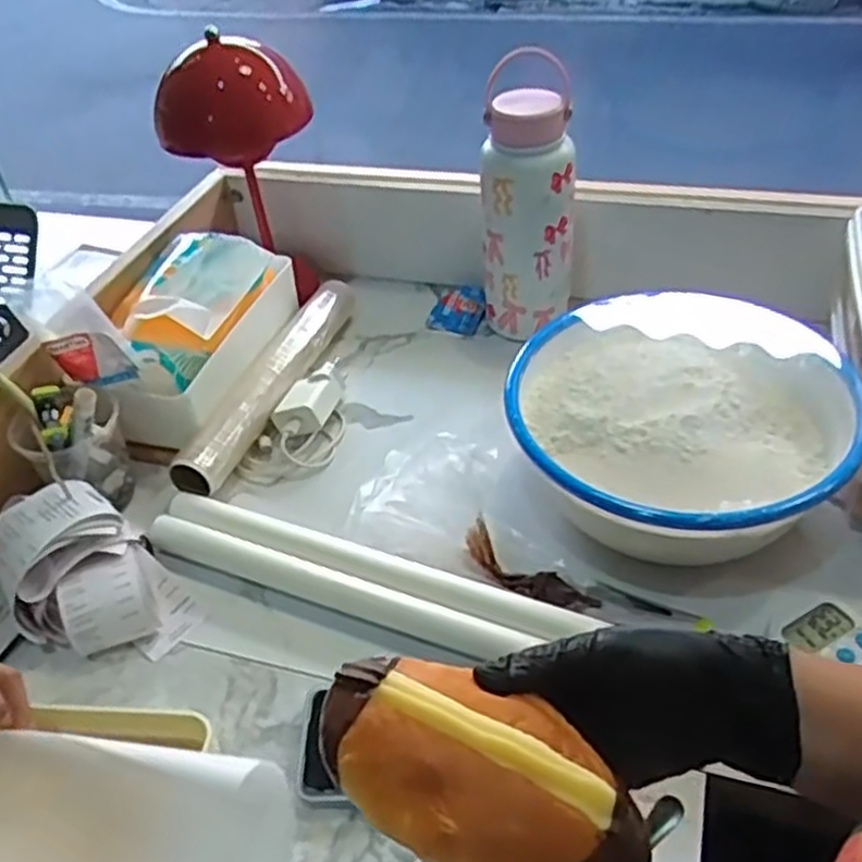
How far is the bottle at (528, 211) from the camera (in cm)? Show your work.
Edge pixels: (527, 46), (527, 339)
True span ≈ 28.3 cm
Apparent span = 339 − 46 = 293 px
Focal length ≈ 820 px
Distance from the camera = focal length × true span / apparent span = 820 × 28.3 / 293 = 79.2 cm
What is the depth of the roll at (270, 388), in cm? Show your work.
Edge pixels: (348, 286), (180, 491)
True span ≈ 25.7 cm
Apparent span = √((348 − 180)² + (491 − 286)²) = 265 px
Distance from the camera = focal length × true span / apparent span = 820 × 25.7 / 265 = 79.5 cm
